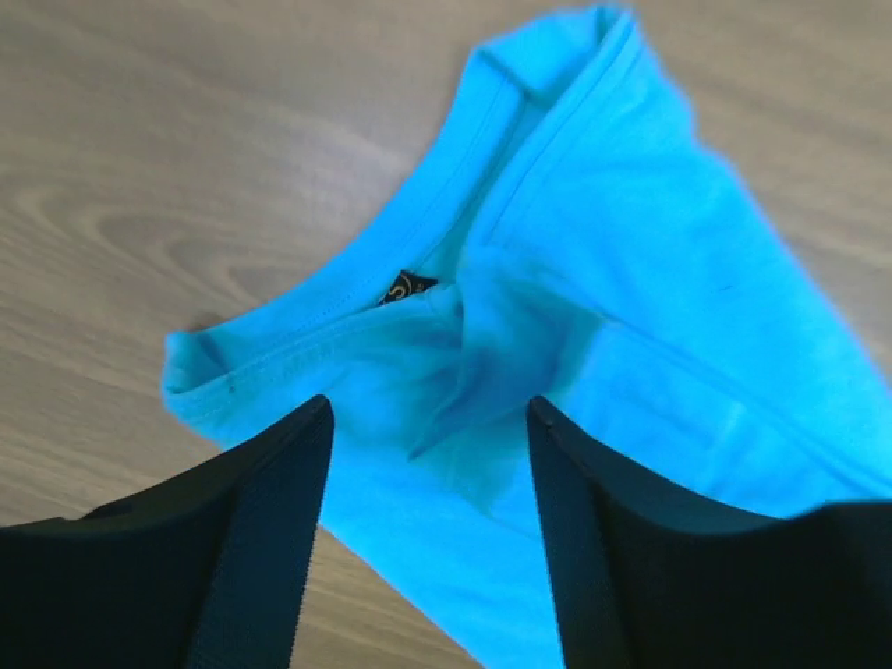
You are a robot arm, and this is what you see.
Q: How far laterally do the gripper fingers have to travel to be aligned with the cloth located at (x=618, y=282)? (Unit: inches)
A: right by 2.6
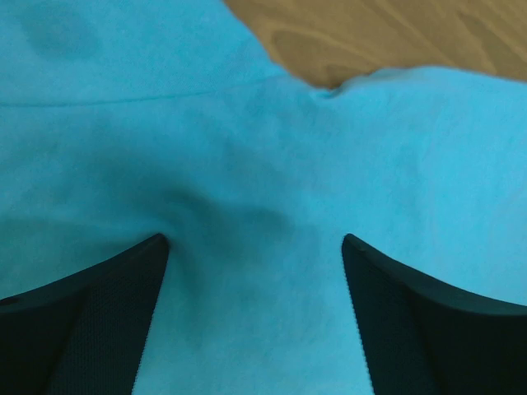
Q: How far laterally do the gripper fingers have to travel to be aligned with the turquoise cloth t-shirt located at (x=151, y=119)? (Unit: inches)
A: left by 1.8
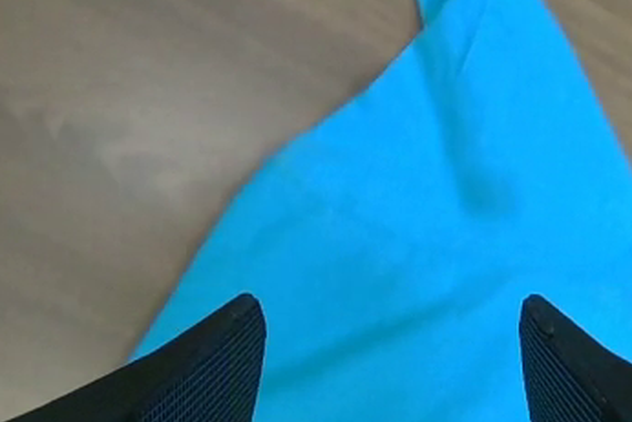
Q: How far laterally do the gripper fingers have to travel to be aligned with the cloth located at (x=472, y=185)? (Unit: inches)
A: right by 1.1
